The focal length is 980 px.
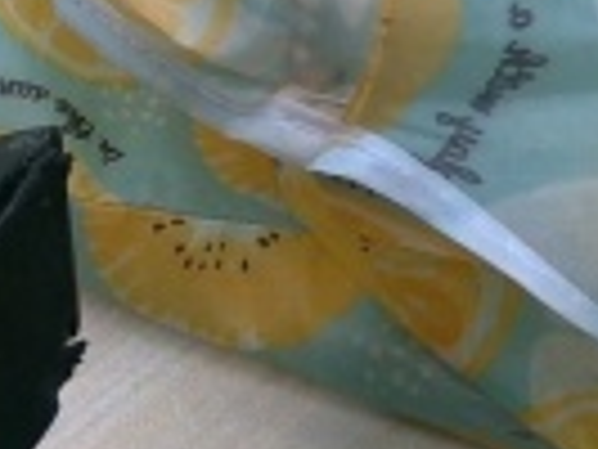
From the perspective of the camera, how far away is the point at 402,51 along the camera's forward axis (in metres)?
0.117

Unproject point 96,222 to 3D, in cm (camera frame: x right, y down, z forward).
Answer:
(-3.4, -0.1, 16.8)

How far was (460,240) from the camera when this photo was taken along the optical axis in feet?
0.392

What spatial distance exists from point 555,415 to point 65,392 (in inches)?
3.31

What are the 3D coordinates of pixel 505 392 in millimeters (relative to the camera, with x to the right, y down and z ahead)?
(33, 27, 158)

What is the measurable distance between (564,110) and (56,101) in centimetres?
9.1

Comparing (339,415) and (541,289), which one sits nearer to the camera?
(541,289)

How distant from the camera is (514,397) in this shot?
157 millimetres

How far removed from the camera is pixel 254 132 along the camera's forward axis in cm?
12.3

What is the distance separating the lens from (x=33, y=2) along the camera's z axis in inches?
6.98

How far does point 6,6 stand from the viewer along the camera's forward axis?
0.175 m

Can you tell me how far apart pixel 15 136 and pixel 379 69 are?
1.72 inches

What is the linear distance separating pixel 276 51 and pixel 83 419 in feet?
0.286

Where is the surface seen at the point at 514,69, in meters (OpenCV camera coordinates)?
(0.027, -0.020, 0.120)

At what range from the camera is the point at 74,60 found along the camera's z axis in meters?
0.177

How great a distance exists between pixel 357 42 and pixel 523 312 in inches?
2.24

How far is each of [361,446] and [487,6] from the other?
0.281 ft

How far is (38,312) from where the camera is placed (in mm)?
91

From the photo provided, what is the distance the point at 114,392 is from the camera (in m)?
0.178

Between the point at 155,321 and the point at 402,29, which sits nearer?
the point at 402,29
